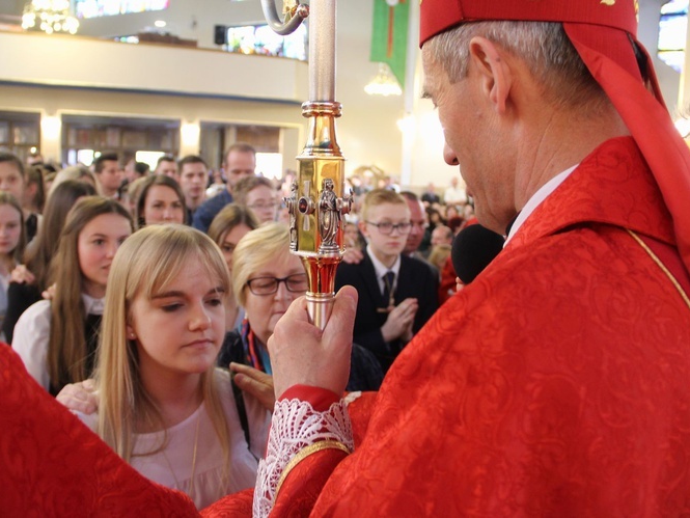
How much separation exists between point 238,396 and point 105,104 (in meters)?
17.0

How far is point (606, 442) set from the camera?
86 centimetres

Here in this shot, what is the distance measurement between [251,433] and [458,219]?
576 centimetres

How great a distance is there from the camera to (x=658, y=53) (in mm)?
16961

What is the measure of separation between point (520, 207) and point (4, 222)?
360 centimetres

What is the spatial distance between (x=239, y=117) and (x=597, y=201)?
18562 mm

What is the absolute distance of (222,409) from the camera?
2.21 metres

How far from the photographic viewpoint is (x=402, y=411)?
3.07ft

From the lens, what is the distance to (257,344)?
2753 mm

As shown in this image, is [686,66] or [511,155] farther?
[686,66]

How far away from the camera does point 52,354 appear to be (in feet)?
8.98

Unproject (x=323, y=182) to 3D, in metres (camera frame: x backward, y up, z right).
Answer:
(-1.20, 0.12, -0.03)

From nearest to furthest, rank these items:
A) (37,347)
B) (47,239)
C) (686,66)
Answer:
(37,347) < (47,239) < (686,66)

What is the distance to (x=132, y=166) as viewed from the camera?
31.1 feet

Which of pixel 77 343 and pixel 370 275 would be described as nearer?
pixel 77 343

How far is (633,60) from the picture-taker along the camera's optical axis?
3.65ft

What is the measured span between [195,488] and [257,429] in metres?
0.27

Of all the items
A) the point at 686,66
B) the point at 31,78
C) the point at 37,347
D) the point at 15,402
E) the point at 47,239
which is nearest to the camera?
the point at 15,402

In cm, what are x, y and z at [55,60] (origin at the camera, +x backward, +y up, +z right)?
(-1743, 451, -658)

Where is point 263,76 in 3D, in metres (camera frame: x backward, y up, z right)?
(-18.78, 4.46, -2.00)

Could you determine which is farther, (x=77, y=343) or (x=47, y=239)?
(x=47, y=239)

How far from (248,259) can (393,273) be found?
1670 millimetres

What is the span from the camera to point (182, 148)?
18508 millimetres
